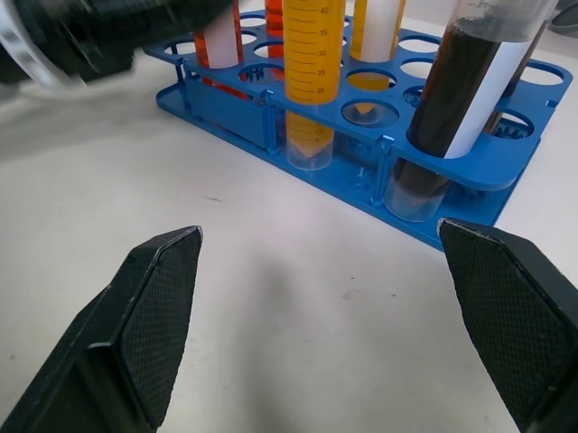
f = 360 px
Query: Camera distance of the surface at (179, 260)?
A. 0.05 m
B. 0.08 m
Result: B
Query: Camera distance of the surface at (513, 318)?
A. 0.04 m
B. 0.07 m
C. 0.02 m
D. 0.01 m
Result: B
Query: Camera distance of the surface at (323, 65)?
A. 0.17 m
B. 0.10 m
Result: A
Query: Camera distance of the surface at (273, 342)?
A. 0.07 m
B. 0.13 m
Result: B
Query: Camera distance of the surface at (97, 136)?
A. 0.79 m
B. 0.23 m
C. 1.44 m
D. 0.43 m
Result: B
